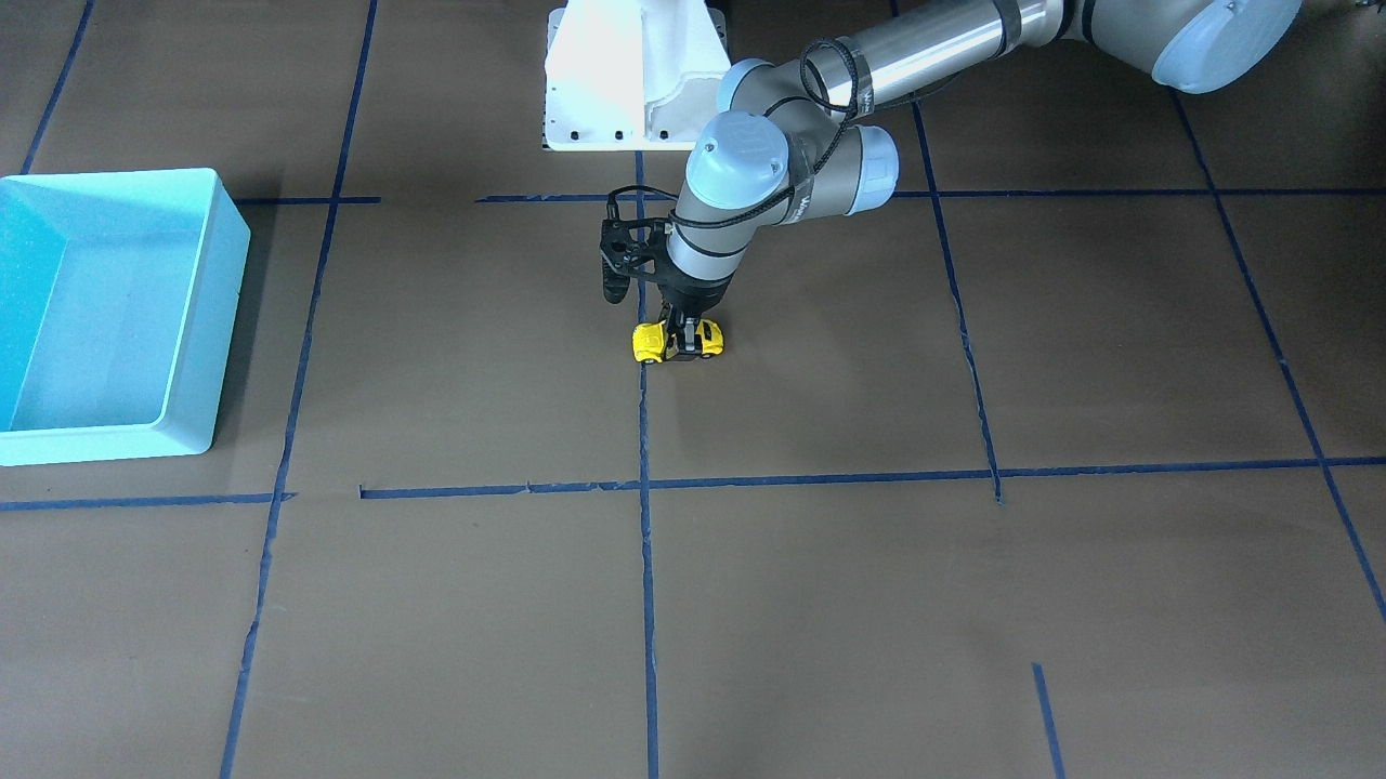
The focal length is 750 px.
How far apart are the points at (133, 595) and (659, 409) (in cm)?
57.4
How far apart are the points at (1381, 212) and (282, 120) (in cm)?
152.7
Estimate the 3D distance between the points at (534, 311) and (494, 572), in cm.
31.9
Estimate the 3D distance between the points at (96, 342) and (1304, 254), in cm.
153.0
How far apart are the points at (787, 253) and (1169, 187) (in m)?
0.56
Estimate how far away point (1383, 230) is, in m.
1.03
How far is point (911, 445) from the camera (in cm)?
86.8
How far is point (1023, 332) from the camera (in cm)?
93.5
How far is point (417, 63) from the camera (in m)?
1.07
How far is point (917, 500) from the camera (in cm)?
84.2
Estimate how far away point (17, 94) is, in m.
1.01
